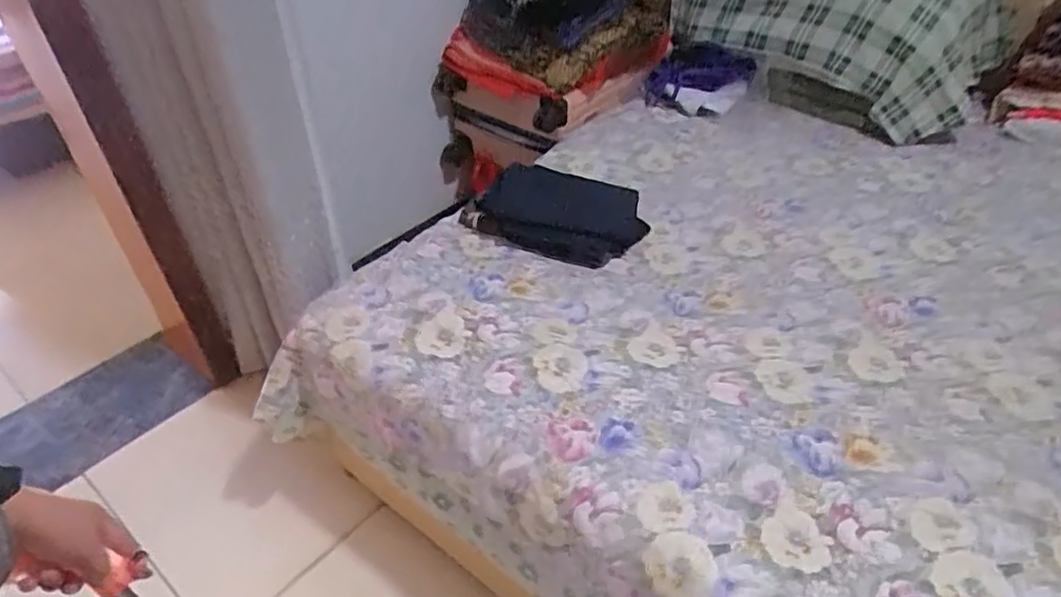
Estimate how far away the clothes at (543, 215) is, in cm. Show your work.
Endpoints: (481, 195), (646, 236)
Actual size ≈ 34.8 cm
Size in the image = sqrt((646 - 481)^2 + (236 - 195)^2) = 170 px
Focal length ≈ 640 px
Depth = focal length * actual size / size in the image = 640 * 34.8 / 170 = 131.0 cm
